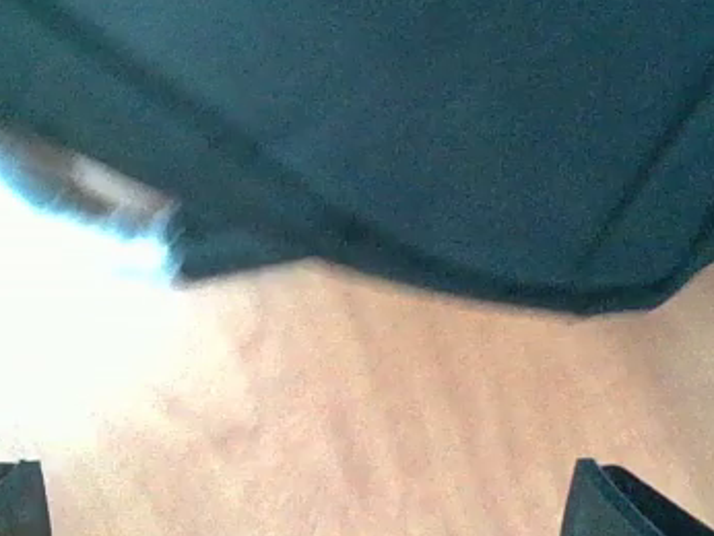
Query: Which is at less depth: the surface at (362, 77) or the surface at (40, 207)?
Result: the surface at (362, 77)
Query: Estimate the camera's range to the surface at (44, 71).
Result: 207 mm
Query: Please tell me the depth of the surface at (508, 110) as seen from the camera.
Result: 203 mm
